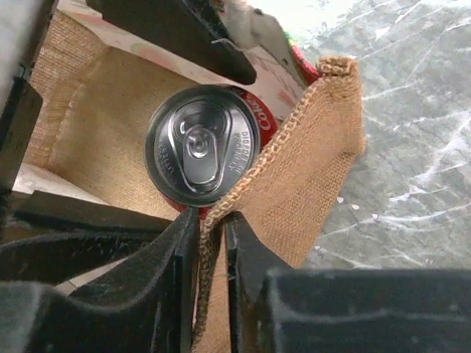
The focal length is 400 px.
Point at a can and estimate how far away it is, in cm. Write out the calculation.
Position in the image: (207, 134)
Endpoints: (156, 186), (249, 93)
Size in pixels = √((249 - 156)² + (186 - 93)²) = 132 px
Real size ≈ 5.8 cm
Distance = focal length × real size / size in pixels = 400 × 5.8 / 132 = 17.6 cm
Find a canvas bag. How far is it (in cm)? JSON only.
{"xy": [101, 78], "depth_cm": 32.1}
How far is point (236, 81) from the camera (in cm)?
17.9
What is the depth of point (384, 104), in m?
0.262
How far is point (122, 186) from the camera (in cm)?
31.1
